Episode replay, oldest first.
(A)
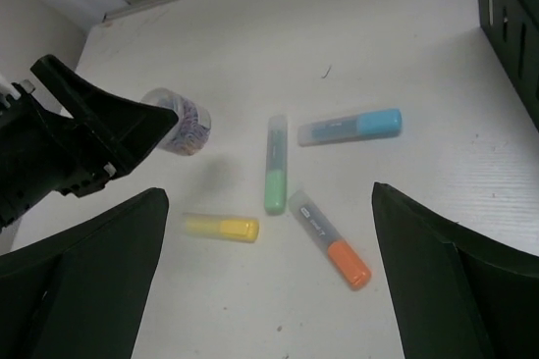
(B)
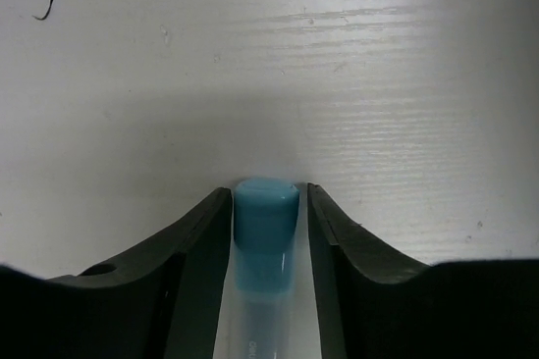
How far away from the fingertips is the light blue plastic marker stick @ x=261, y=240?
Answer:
18 mm.
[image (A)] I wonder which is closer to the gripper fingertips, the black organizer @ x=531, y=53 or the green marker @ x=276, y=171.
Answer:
The black organizer.
